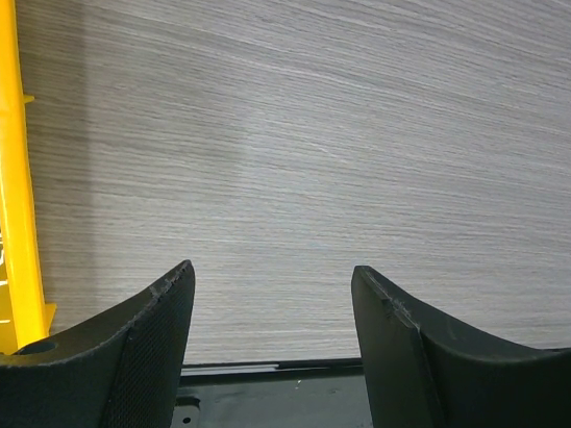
Give the depth of the spot at x=431, y=43 relative to the camera. Roughly is fine.
Close to 11 inches.
Give the depth of the spot at x=112, y=166 relative to the camera. Roughly is fine.
Close to 10 inches.
Give the depth of the spot at x=166, y=228 relative to the camera. Roughly is fine.
Close to 10 inches.
Give the depth of the spot at x=473, y=159 relative to the camera. Roughly is fine.
Close to 13 inches.
Give the depth of the spot at x=418, y=25 relative to the camera. Roughly is fine.
Close to 11 inches.
Give the depth of the spot at x=2, y=338 relative to the camera. Roughly is fine.
Close to 10 inches.
What's the z-distance of the spot at x=290, y=57 from the camera? Roughly is fine.
Roughly 10 inches from the viewpoint.
